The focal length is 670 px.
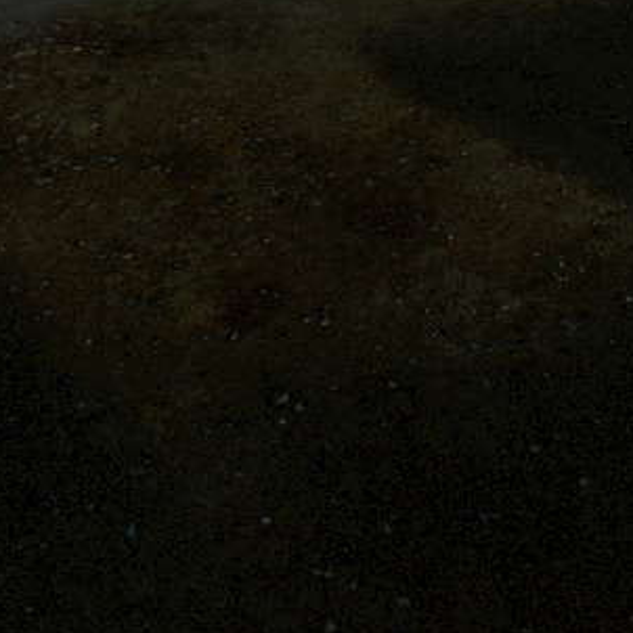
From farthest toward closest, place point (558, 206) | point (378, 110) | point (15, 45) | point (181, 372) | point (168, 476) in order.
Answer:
point (15, 45) > point (378, 110) > point (558, 206) > point (181, 372) > point (168, 476)

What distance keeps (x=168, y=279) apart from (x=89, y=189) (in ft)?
4.51

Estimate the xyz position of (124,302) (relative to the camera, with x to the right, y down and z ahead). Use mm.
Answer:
(-1290, -108, 4651)

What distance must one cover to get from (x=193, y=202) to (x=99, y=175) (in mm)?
925

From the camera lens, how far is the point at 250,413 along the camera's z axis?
4.01 meters

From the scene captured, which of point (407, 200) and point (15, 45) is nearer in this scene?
point (407, 200)

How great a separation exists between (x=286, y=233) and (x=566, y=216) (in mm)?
2284

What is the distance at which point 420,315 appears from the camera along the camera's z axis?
4582 millimetres

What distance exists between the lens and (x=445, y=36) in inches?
307

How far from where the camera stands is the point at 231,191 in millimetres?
5541

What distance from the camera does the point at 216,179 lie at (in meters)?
5.68

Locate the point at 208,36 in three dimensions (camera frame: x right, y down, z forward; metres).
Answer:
(-1.23, -3.24, 7.61)

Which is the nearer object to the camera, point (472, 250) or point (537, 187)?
point (472, 250)

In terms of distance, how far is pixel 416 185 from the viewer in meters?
5.62

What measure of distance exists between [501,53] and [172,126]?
3.92 metres

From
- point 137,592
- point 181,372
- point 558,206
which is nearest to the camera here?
point 137,592

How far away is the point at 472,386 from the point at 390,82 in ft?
13.2

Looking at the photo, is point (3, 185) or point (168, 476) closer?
point (168, 476)

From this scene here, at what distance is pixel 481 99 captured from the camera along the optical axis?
671 centimetres

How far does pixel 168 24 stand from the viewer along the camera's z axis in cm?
786

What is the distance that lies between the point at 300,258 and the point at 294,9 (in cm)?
468

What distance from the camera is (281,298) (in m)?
4.71

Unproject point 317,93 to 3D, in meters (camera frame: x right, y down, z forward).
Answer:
(0.02, -2.28, 6.68)
